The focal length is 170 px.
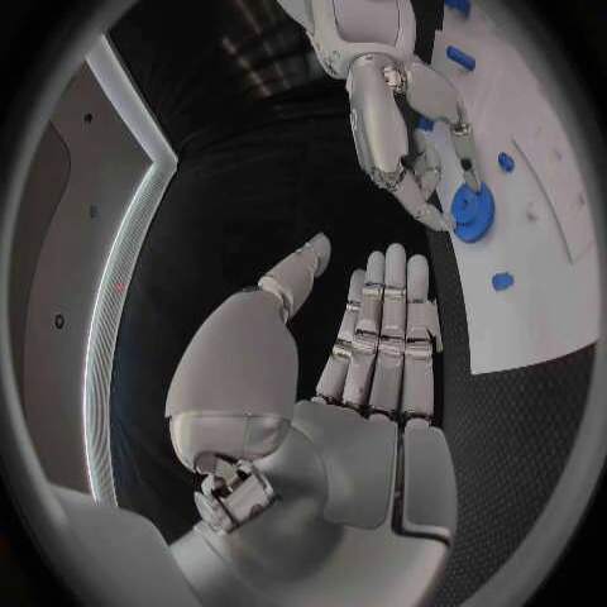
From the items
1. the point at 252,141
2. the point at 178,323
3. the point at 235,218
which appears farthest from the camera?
the point at 252,141

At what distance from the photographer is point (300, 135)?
3.433 ft

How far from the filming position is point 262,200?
2.786 feet

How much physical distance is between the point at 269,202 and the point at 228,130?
1025 millimetres

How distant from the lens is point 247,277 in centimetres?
69.0

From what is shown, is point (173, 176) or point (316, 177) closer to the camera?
point (316, 177)

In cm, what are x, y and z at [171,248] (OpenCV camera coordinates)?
(-80.9, -26.2, 83.8)

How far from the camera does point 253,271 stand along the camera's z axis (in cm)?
70.0

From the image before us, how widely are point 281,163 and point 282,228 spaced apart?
1.522 ft

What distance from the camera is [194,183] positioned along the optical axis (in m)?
1.058

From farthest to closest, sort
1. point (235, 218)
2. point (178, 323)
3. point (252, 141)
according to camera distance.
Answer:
point (252, 141), point (235, 218), point (178, 323)

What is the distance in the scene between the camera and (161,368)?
1.946 ft

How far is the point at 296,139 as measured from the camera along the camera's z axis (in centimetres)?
103.3

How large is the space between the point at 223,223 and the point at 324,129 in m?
0.882

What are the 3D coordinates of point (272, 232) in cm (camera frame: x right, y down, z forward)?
(-15.4, -25.9, 76.0)

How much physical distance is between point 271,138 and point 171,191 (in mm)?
921

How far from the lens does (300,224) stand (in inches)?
28.88

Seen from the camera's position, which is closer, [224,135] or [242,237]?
[242,237]

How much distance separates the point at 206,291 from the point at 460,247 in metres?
0.841

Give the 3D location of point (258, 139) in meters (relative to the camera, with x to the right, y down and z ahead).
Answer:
(-0.382, -1.047, 1.131)

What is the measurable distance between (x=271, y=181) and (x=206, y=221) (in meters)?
0.415

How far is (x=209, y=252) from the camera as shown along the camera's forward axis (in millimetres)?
775

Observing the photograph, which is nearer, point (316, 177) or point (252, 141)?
point (316, 177)
